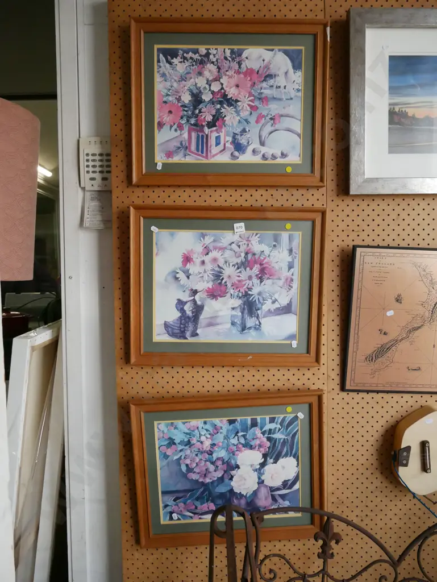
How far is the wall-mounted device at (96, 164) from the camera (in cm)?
124.4
